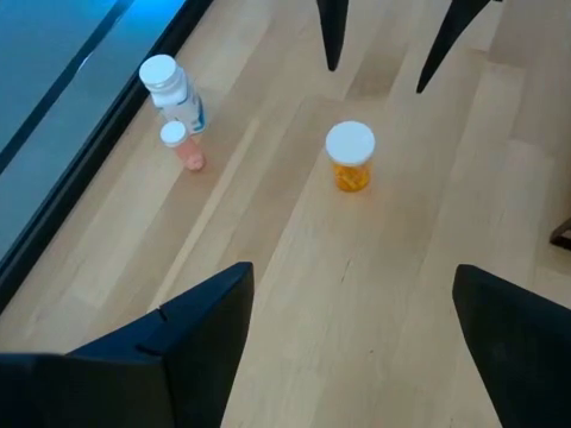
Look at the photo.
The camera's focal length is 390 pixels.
Q1. Need the closer of the point at (144,216) and the point at (479,211) to the camera.
A1. The point at (479,211)

Q2. whether the point at (58,81) is farther from the viewer than the point at (483,243)
A2. Yes

Q3. Give me the depth of the point at (212,87). Answer in m.
A3. Approximately 0.495 meters

Q4. Does the point at (1,133) sit beyond the 0.9 meters mark from the camera?
A4. Yes

